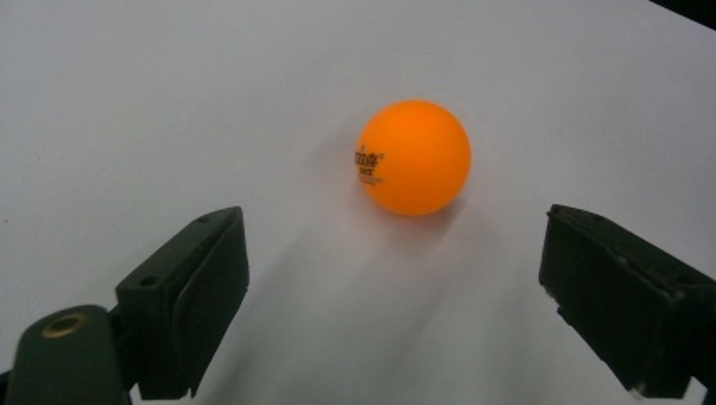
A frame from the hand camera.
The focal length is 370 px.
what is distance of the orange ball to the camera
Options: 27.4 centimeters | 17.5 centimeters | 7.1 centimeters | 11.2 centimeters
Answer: 11.2 centimeters
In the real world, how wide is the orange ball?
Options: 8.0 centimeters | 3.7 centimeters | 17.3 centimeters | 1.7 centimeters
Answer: 3.7 centimeters
